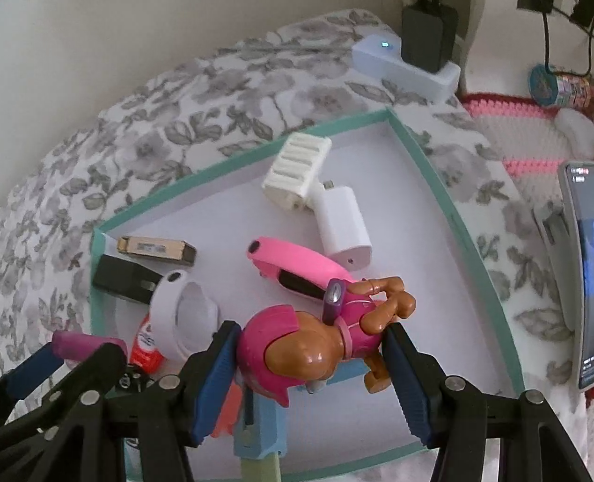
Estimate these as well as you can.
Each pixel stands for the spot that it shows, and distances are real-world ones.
The distance of point <152, 469> from point <106, 312> is about 22.5 cm.
A straight line from point <301, 452> to point <441, 250> would be 16.8 cm long.
Between point <398, 42> and point <260, 120>, the distance is 17.9 cm.
Between point <106, 312> and point <371, 13>, the one closer to the camera is point <106, 312>.
Point <260, 120> lies at roughly 27.6 cm from the camera.
The camera is separated from point <301, 452> by 15.1 cm.
The distance from the camera to point <441, 250> comes out to 18.3 cm.
In the depth comparison of point <152, 469> and point <398, 42>, the closer one is point <152, 469>.
